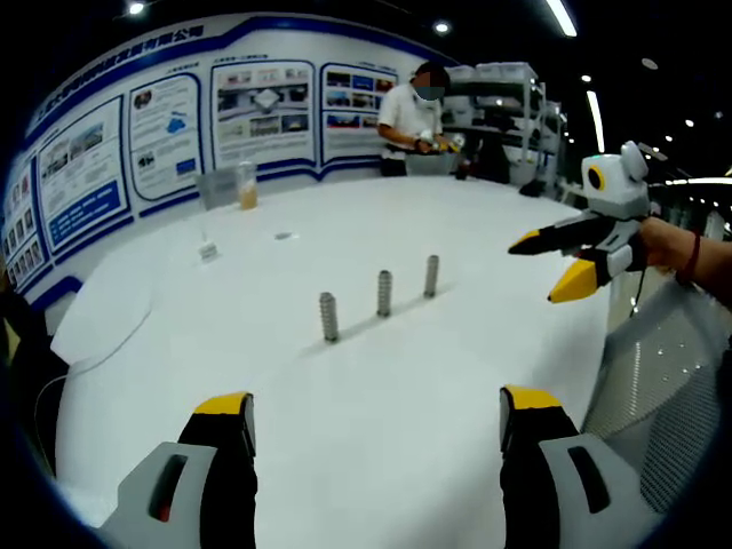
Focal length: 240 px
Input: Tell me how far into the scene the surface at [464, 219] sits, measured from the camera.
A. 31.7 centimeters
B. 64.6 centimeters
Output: B. 64.6 centimeters
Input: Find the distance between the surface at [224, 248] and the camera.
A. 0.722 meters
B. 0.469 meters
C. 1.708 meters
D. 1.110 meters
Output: B. 0.469 meters
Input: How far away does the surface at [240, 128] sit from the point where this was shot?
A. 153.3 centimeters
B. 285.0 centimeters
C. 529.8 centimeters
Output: A. 153.3 centimeters
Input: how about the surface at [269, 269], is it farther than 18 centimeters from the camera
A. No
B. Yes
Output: B. Yes
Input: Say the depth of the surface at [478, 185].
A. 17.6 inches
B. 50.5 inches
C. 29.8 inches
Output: B. 50.5 inches
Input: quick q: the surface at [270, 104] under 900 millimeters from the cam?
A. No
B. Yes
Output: A. No
